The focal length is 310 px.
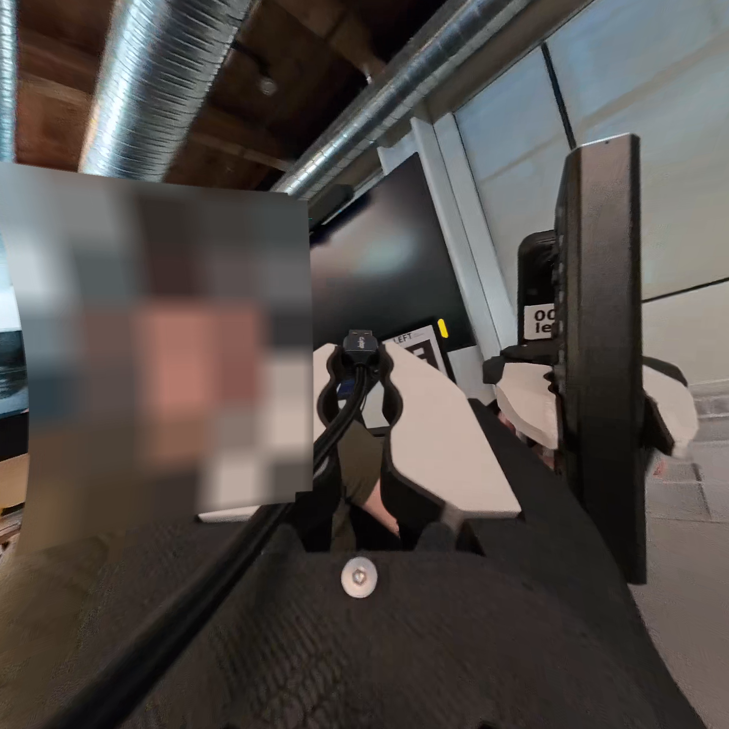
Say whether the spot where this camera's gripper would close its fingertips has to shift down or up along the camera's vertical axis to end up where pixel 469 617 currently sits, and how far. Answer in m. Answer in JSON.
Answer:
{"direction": "down", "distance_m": 0.045}

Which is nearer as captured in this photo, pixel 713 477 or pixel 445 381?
pixel 445 381

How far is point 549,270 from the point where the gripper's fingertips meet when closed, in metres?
0.162

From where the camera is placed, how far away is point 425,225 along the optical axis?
4.920ft

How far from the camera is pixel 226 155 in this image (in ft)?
10.065

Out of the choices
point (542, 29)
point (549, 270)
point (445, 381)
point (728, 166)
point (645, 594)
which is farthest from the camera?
point (542, 29)

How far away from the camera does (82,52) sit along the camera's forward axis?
6.295 feet

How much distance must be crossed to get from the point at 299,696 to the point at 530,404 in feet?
0.435

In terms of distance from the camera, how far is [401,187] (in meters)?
1.525

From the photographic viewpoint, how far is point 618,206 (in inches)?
4.51

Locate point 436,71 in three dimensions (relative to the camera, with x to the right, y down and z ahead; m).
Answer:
(0.490, -1.992, 2.083)

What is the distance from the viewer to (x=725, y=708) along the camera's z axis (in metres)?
0.209

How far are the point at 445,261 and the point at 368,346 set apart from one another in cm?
148.4

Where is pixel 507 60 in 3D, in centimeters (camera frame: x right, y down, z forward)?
(110.0, -234.1, 235.3)

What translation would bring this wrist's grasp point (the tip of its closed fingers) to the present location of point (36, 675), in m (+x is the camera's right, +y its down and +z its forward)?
(-0.254, 0.248, 0.092)

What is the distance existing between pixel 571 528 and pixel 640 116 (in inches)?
124.80

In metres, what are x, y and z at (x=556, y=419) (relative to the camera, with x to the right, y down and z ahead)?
(0.078, 0.022, 0.125)

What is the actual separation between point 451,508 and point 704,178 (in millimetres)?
3085

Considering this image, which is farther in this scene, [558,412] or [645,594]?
[645,594]

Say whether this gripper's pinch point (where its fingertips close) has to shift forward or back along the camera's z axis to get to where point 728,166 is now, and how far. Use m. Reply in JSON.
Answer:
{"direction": "forward", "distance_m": 1.725}

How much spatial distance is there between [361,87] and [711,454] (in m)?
3.516

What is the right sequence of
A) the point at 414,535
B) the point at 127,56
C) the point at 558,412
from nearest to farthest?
the point at 558,412
the point at 414,535
the point at 127,56

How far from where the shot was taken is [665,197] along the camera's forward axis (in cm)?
205.7

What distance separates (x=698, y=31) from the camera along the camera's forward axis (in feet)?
5.998

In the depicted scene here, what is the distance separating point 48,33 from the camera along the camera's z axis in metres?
1.777

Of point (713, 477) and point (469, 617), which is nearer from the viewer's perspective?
point (469, 617)

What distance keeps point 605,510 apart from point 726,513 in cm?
40.0
